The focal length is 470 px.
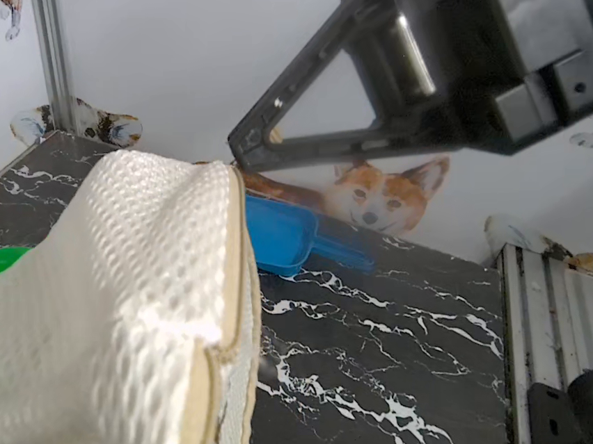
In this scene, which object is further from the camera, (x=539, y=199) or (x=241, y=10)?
(x=539, y=199)

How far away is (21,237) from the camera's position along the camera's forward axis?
567 mm

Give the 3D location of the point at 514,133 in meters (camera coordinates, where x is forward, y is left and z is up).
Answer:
(0.173, -0.066, 0.028)

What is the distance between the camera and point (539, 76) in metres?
0.172

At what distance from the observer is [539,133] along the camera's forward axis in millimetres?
175

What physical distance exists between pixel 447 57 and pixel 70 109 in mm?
771

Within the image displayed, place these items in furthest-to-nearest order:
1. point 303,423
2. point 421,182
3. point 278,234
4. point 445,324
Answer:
point 421,182 > point 278,234 > point 445,324 > point 303,423

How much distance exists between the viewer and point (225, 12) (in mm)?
627

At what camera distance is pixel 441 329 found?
61.0 centimetres

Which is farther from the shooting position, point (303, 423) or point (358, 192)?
point (358, 192)

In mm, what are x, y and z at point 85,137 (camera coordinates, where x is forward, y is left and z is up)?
(815, 401, 150)

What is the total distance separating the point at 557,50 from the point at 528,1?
0.055ft

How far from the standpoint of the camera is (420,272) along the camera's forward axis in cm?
66.9

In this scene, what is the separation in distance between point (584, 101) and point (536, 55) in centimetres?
2.1

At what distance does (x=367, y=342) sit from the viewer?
22.57 inches

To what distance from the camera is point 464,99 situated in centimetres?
18.8

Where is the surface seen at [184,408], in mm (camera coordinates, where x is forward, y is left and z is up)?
(80, 20, -30)

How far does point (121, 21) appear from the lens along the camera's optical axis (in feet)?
2.184

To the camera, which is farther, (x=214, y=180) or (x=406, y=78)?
(x=406, y=78)

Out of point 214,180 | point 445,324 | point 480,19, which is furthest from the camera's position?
point 445,324

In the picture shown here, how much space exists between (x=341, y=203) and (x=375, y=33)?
23.03 inches

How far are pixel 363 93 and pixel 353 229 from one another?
0.504 meters

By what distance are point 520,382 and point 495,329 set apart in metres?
0.065
